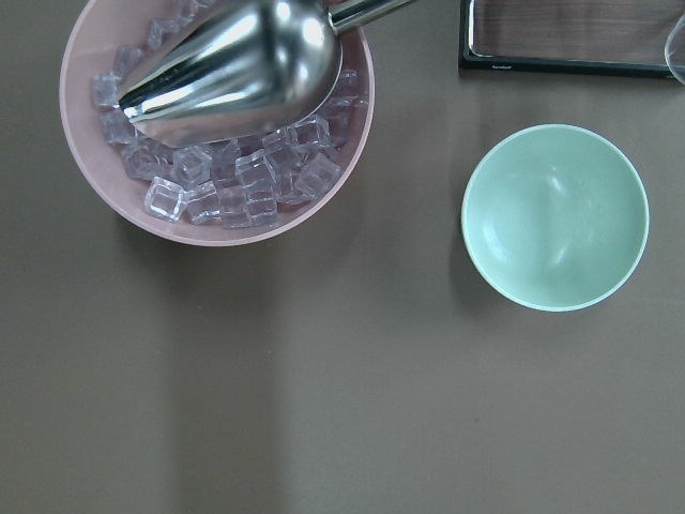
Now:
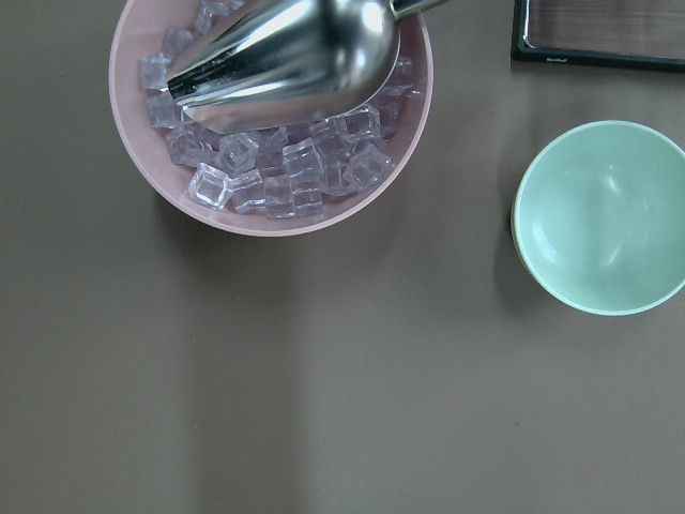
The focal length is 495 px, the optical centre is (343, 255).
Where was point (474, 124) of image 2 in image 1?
[425, 131]
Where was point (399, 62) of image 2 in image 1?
[345, 74]
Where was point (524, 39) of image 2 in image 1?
[470, 47]
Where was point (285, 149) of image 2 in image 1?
[238, 160]
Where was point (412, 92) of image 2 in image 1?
[360, 102]
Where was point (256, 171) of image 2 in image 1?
[210, 183]
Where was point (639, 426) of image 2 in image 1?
[594, 417]
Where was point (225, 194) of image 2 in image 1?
[180, 206]
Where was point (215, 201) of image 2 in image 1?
[171, 214]
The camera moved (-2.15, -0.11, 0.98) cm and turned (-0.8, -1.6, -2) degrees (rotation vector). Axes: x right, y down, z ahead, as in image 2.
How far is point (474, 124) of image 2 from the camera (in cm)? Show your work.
Same point in image 1: (425, 131)
Lens distortion: small
Without the rotation = (425, 131) rotated by (0.8, 1.6, 2) degrees = (444, 126)
Parallax in x = 444 - 474 = -30 px
Pixels from centre = 444 - 343 = 101 px
Depth = (focal length × move right - pixels from centre × move ahead) / parallax = (495 × (-2.15) - 101 × 0.98) / (-30) = (-1064.25 - 98.98) / (-30) = -1163.23 / (-30) = 38.8 cm
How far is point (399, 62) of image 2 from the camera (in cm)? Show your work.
Same point in image 1: (345, 74)
Lens distortion: small
Without the rotation = (345, 74) rotated by (0.8, 1.6, 2) degrees = (365, 66)
Parallax in x = 365 - 399 = -34 px
Pixels from centre = 365 - 343 = 22 px
Depth = (focal length × move right - pixels from centre × move ahead) / parallax = (495 × (-2.15) - 22 × 0.98) / (-34) = (-1064.25 - 21.56) / (-34) = -1085.81 / (-34) = 31.9 cm
